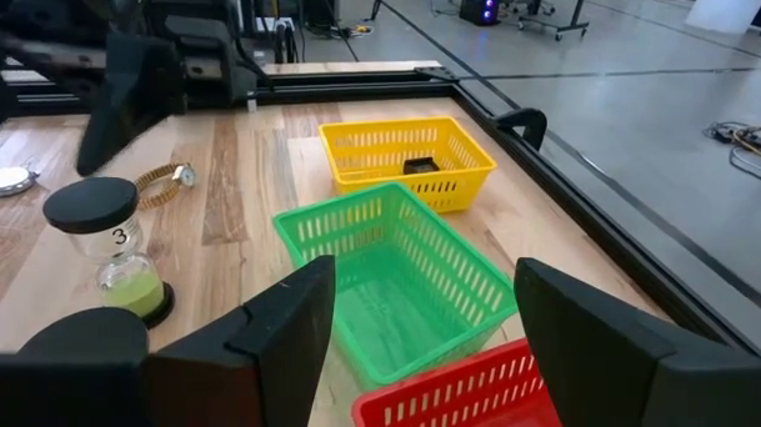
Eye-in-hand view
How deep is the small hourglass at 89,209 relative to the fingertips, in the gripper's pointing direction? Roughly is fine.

5in.

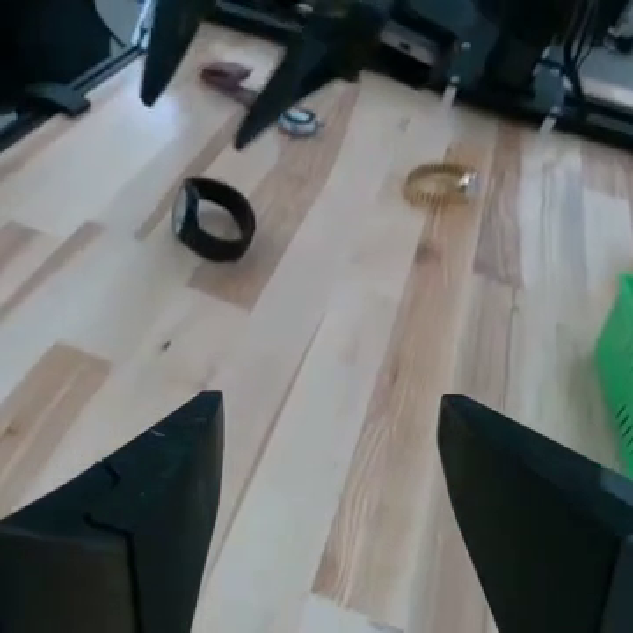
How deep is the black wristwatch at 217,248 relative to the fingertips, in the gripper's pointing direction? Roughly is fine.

11in.

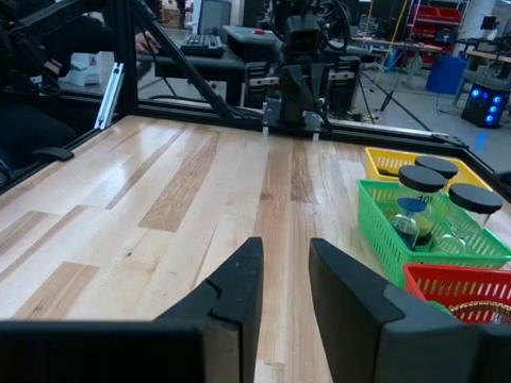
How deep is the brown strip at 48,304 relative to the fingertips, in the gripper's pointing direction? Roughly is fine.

6in.

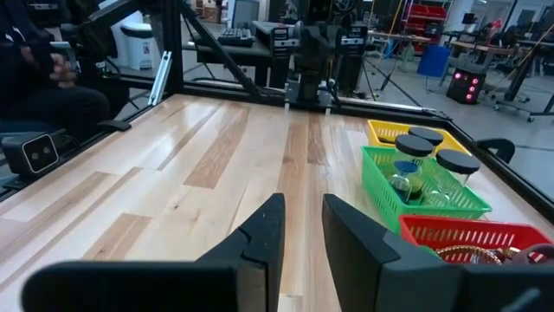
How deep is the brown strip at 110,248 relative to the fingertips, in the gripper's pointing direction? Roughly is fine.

6in.

